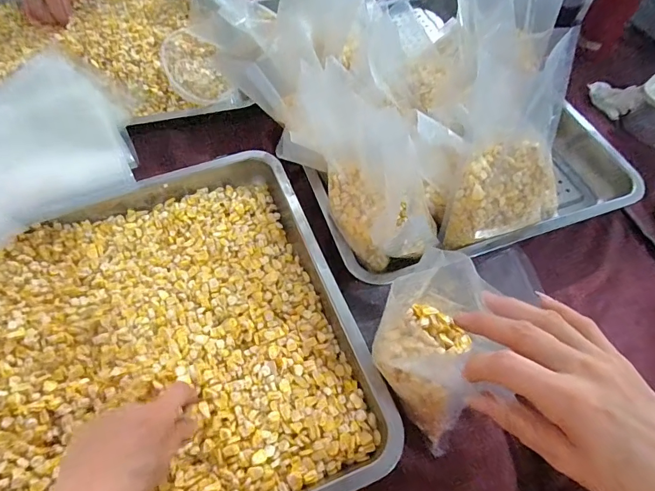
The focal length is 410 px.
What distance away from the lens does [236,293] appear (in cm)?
44.4

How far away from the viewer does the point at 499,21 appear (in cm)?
43.9

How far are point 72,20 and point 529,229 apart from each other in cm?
75.1

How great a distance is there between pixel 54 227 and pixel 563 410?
0.521 m

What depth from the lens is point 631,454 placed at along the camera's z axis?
0.200 m

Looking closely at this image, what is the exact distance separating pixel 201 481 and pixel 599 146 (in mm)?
600

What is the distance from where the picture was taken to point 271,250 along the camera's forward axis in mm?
488

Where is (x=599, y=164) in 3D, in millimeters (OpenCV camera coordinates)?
(358, -107, 544)

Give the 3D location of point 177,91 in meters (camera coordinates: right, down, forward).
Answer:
(-0.225, -0.231, 0.621)

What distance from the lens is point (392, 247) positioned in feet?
1.427

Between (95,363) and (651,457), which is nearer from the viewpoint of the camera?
(651,457)

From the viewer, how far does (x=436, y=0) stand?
778mm

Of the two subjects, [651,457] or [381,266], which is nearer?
[651,457]

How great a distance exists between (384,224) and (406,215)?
0.024 m

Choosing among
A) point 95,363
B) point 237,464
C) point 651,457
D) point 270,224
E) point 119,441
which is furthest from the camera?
point 270,224

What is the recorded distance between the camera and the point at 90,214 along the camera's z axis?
0.499 meters

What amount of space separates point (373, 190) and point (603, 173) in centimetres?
33.6

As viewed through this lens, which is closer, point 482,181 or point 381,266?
point 482,181

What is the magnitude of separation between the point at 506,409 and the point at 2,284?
1.565 ft

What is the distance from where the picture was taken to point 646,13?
2.391 ft

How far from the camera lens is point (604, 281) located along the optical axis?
0.481 metres

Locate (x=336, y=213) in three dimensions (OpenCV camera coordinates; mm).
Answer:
(10, -35, 449)

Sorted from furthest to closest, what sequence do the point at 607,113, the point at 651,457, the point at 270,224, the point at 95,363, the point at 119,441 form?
the point at 607,113 → the point at 270,224 → the point at 95,363 → the point at 119,441 → the point at 651,457
